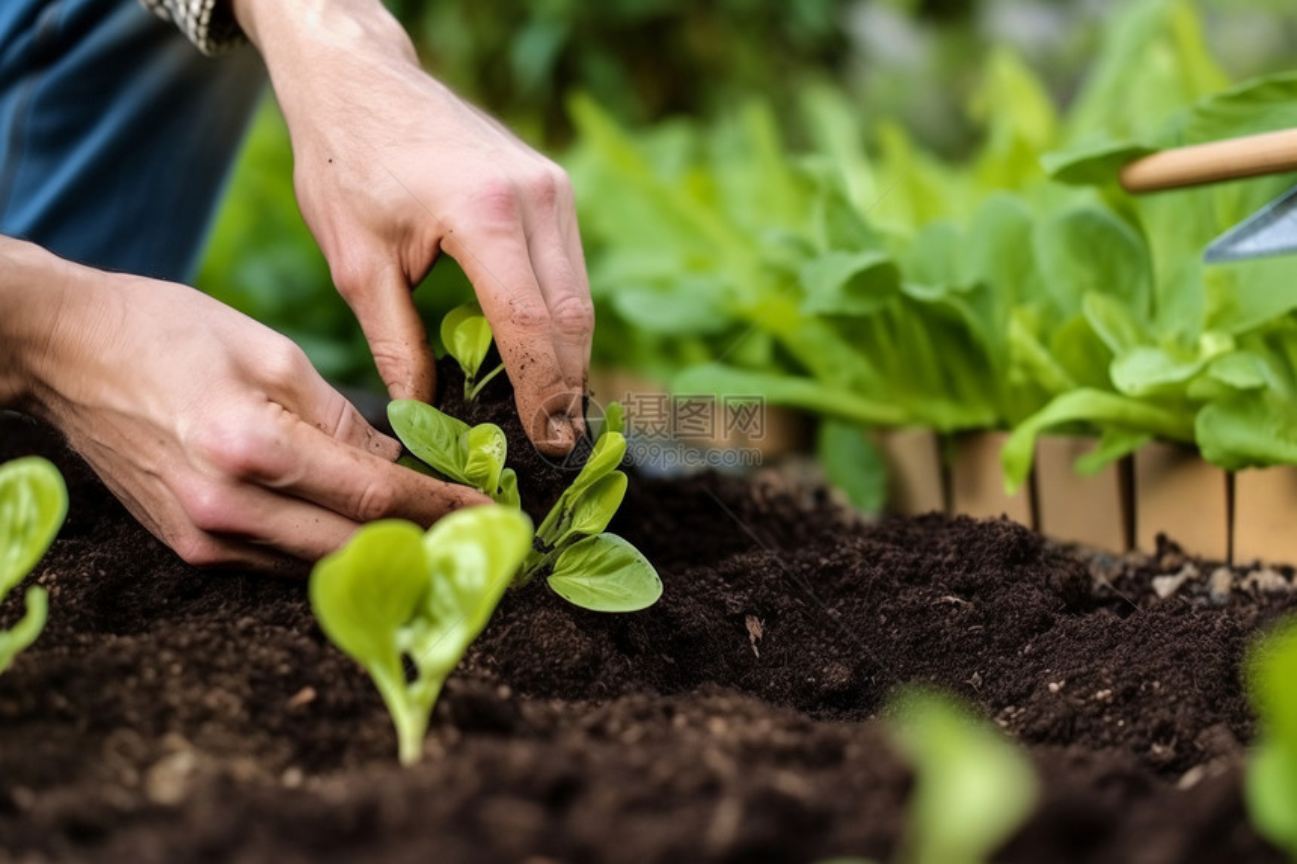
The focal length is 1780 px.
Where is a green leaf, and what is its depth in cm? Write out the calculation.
Pixel: (789, 394)
Edge pixels: (680, 373), (907, 418)
Apparent span = sqrt((907 - 680)^2 + (418 - 373)^2) = 231 px
Actual span ≈ 10.9 cm
Distance = focal length * actual span / apparent span = 1780 * 10.9 / 231 = 84.0 cm
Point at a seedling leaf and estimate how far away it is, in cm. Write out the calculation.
Pixel: (418, 603)
Edge pixels: (370, 673), (481, 507)
Apparent span = sqrt((481 - 370)^2 + (673 - 507)^2) = 200 px
Actual span ≈ 5.3 cm
Distance = focal length * actual span / apparent span = 1780 * 5.3 / 200 = 47.2 cm
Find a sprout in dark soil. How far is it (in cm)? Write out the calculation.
Pixel: (569, 517)
Edge pixels: (400, 400), (659, 593)
Apparent span = sqrt((659 - 400)^2 + (593 - 400)^2) = 323 px
Actual span ≈ 10.4 cm
Distance = focal length * actual span / apparent span = 1780 * 10.4 / 323 = 57.3 cm
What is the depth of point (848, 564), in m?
0.649
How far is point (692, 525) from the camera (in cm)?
72.0
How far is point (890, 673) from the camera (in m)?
0.594
